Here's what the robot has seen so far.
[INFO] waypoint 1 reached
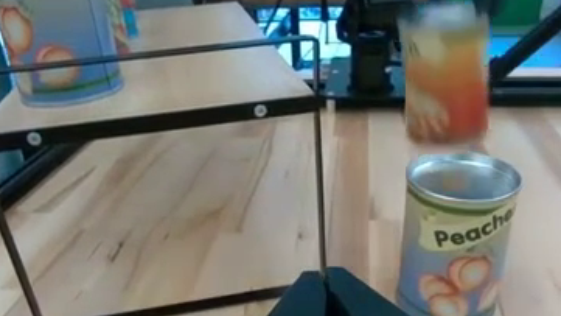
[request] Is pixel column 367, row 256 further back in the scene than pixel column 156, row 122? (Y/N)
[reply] Y
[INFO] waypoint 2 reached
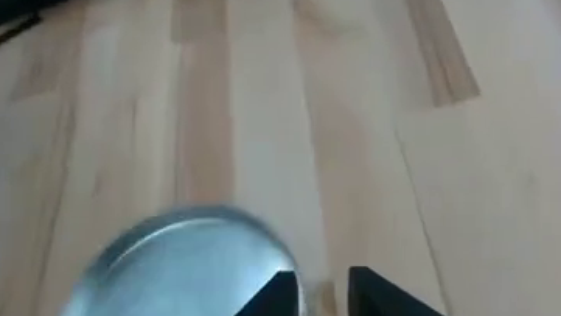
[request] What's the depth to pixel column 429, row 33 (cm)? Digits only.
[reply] 27.1
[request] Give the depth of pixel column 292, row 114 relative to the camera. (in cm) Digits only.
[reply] 26.7
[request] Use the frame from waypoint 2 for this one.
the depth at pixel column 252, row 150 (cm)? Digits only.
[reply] 26.2
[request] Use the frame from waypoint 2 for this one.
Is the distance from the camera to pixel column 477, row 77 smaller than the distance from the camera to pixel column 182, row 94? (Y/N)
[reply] Y
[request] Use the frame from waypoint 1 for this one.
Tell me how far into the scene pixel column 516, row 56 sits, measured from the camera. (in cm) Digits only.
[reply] 65.9
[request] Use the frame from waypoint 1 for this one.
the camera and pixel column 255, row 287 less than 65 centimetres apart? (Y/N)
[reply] Y
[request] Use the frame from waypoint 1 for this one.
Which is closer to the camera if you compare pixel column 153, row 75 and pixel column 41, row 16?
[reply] pixel column 41, row 16
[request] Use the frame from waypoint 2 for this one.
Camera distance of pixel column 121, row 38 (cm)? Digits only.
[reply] 35.3
